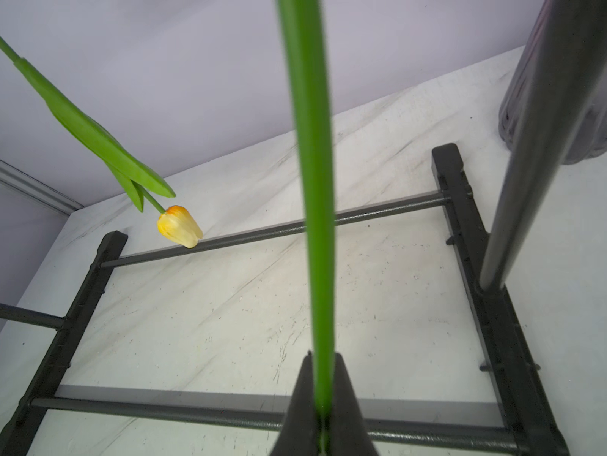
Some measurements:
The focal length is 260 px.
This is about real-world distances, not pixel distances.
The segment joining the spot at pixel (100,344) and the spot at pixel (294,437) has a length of 46.1 centimetres.
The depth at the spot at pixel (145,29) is 37.1 centimetres.
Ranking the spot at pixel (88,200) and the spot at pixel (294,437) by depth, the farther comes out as the spot at pixel (88,200).
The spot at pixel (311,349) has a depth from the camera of 24.9 centimetres.
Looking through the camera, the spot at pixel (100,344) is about 39.9 centimetres away.
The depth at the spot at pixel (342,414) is 6.7 centimetres.
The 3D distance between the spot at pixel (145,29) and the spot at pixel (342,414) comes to 49.1 centimetres.
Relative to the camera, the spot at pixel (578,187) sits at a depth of 21.9 centimetres.
